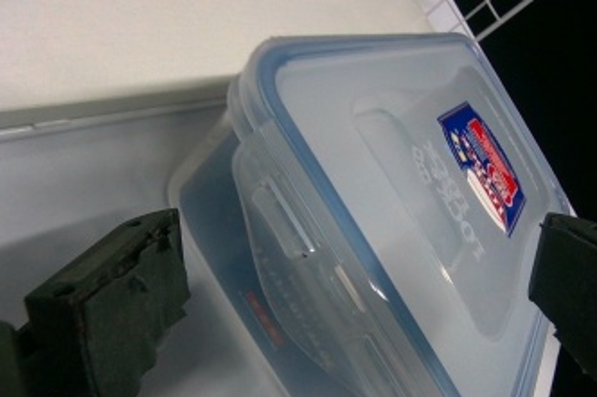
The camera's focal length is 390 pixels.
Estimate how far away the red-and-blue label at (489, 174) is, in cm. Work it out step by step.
Actual size: about 5.1 cm
Opposite edges: (454, 110), (515, 220)
Size in pixels = sqrt((515 - 454)^2 + (220 - 110)^2) = 126 px
Depth = focal length * actual size / size in pixels = 390 * 5.1 / 126 = 15.8 cm
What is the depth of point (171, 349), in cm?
11.7
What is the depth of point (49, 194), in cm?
11.1
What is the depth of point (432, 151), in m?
0.131
